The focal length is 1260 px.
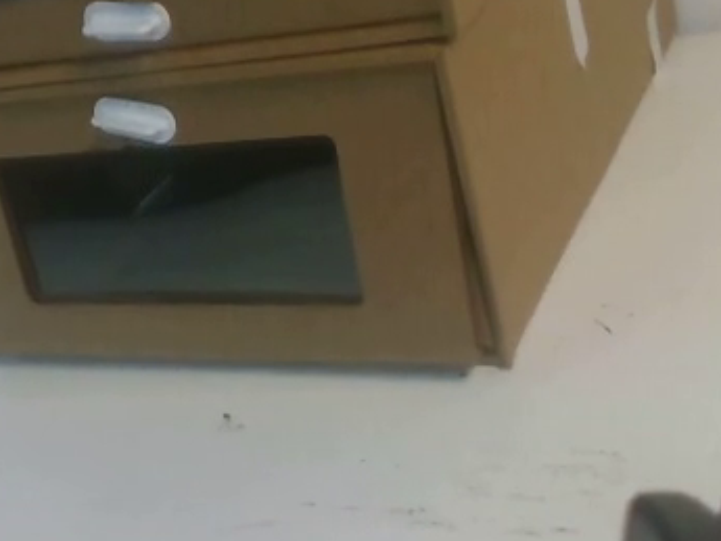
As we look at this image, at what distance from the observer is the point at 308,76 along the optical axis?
0.501 meters

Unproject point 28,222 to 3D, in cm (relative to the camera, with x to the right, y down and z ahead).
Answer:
(-16.0, -2.4, 59.8)

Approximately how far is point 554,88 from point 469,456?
7.47 inches

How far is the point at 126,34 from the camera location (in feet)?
1.692

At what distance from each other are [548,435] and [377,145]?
0.131 m

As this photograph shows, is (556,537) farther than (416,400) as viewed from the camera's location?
No

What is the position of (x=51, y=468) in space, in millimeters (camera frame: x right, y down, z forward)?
(-138, 89, 550)

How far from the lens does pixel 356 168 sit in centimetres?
51.3

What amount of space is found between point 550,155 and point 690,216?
0.079 m

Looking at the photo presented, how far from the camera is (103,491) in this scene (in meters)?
0.526

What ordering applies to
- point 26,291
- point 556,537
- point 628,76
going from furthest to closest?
point 628,76 → point 26,291 → point 556,537

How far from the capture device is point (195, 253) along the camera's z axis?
57.1cm

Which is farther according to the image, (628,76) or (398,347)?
(628,76)

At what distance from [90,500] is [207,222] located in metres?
0.134

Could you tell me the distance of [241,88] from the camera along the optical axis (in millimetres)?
515

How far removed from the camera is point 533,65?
56.8 centimetres

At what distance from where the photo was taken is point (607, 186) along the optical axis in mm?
669

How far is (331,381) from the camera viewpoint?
565mm

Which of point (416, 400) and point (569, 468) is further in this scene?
point (416, 400)

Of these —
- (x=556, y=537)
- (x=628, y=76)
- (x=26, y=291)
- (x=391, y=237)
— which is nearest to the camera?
(x=556, y=537)

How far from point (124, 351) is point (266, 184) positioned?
0.130m

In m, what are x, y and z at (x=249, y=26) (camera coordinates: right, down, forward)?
(-0.044, -0.096, 0.503)

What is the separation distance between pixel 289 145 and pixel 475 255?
8.8 cm
